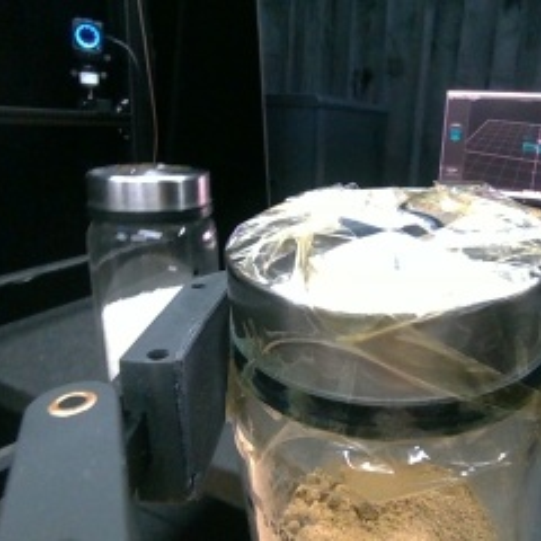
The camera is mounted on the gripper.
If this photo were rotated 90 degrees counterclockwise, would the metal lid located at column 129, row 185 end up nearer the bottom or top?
Bottom.
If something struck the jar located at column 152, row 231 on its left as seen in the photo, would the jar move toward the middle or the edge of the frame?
The middle.
